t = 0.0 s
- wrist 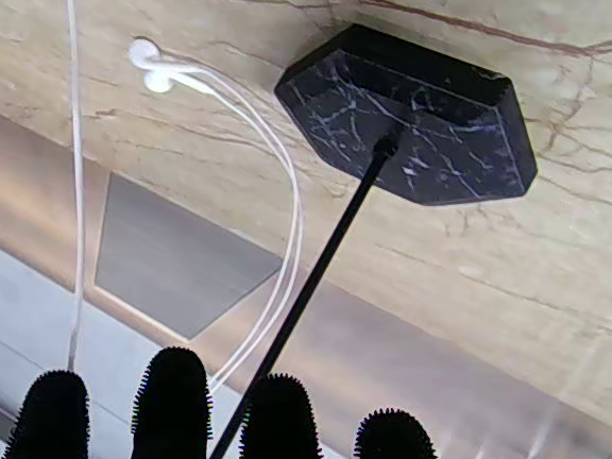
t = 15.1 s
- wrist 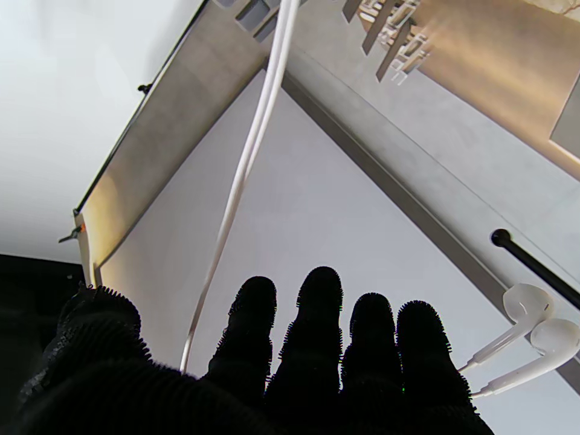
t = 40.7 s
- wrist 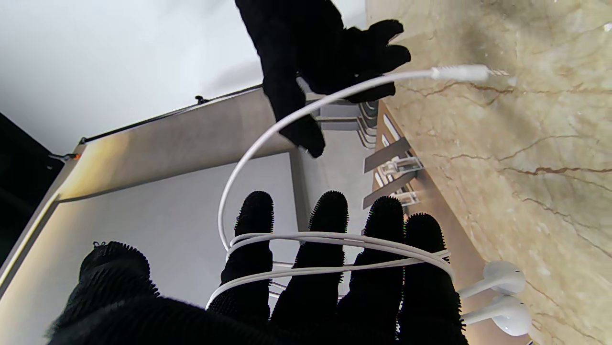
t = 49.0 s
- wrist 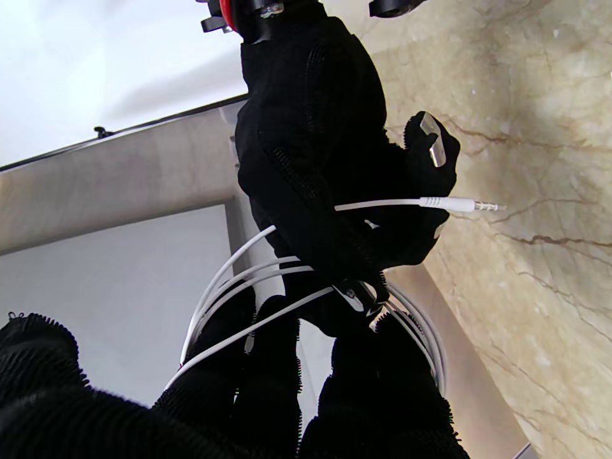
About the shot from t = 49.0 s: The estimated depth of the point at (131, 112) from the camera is 148.2 cm.
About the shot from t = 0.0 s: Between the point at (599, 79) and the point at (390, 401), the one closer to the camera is the point at (599, 79).
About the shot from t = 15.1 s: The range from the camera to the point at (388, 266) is 50.2 cm.
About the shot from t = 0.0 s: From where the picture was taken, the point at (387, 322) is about 59.7 cm away.
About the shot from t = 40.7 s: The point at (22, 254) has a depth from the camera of 72.4 cm.
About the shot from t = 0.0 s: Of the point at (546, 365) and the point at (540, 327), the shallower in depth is the point at (540, 327).
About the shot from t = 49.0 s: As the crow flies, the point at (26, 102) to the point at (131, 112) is 42.3 cm.
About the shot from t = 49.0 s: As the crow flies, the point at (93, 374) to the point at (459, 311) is 55.9 cm.
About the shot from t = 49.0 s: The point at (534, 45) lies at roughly 26.1 cm from the camera.
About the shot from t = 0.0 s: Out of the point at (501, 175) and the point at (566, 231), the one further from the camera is the point at (566, 231).
